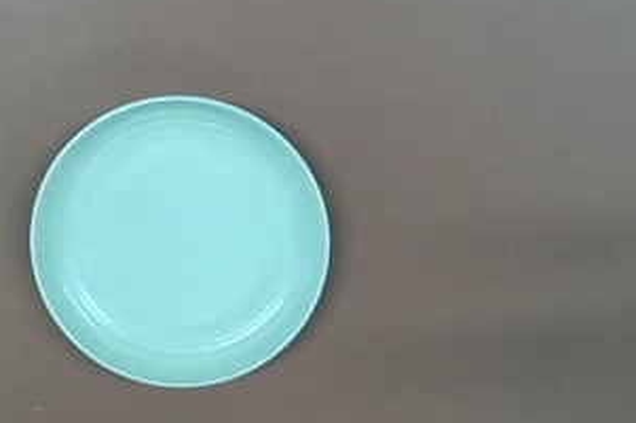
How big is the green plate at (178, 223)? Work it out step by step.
True size: about 19.9 cm
Opposite edges: (30, 241), (328, 241)
Size in pixels = 328 - 30 = 298 px
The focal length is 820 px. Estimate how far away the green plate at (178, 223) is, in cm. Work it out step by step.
Depth = focal length * true size / size in pixels = 820 * 19.9 / 298 = 54.8 cm
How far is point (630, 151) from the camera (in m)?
0.55
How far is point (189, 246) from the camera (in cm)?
56.4
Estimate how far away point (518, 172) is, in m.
0.56
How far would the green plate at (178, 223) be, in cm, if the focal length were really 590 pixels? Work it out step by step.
Depth = focal length * true size / size in pixels = 590 * 19.9 / 298 = 39.4 cm
